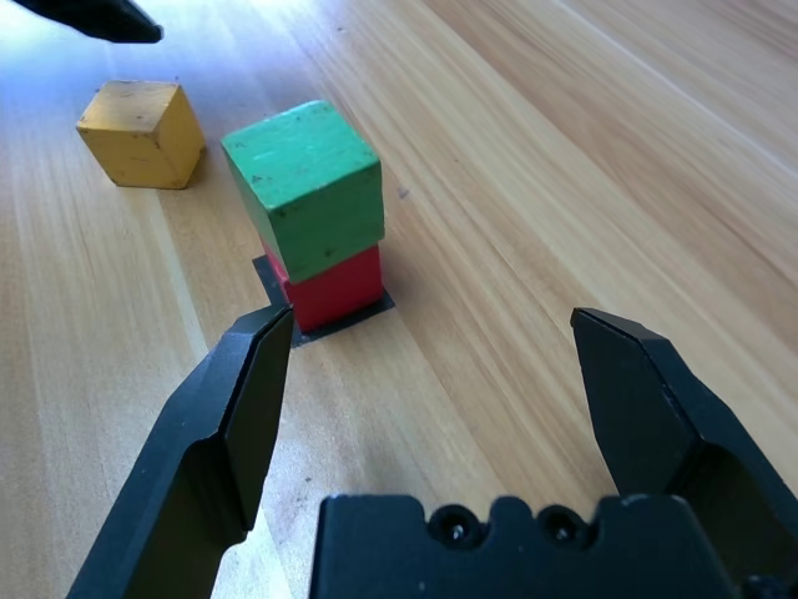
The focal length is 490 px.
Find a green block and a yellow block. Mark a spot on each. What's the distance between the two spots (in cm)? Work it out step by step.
Green block: pixel (308, 175), depth ≈ 15.2 cm
Yellow block: pixel (140, 127), depth ≈ 23.1 cm
Gap in the image plane ≈ 10.2 cm
Depth gap = 23.1 - 15.2 = 7.9 cm
Straight-line distance = √(gap in the image plane² + depth gap²) = √(10.2² + 7.9²) = 12.9 cm
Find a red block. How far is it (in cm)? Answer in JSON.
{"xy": [350, 286], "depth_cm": 20.1}
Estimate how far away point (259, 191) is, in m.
0.149
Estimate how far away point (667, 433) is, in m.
0.085
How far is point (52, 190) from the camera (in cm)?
26.4
